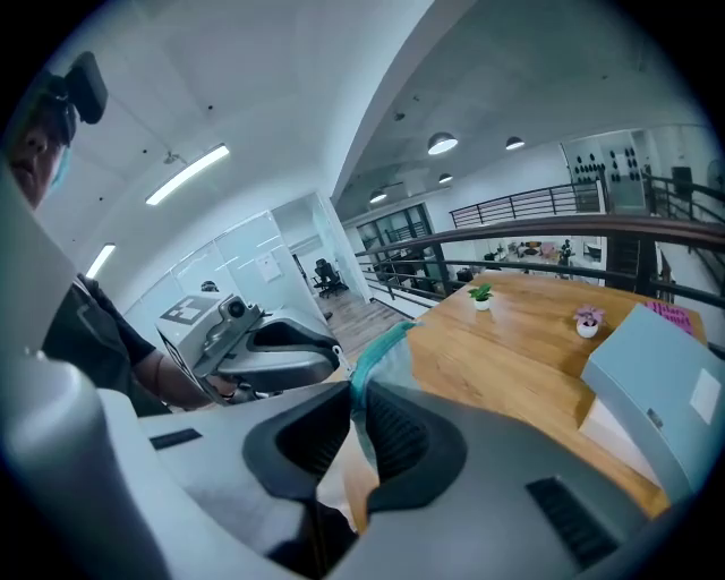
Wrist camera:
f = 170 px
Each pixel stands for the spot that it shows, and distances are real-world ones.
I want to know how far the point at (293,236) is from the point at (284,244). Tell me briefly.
Looks like 2.21 m.
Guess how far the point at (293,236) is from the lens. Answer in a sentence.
It's about 4.50 m away.
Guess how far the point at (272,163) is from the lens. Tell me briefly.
Looks like 2.17 m.
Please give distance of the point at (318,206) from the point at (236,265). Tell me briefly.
1.73 m or so.
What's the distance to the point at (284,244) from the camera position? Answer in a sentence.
I'd estimate 2.58 m.
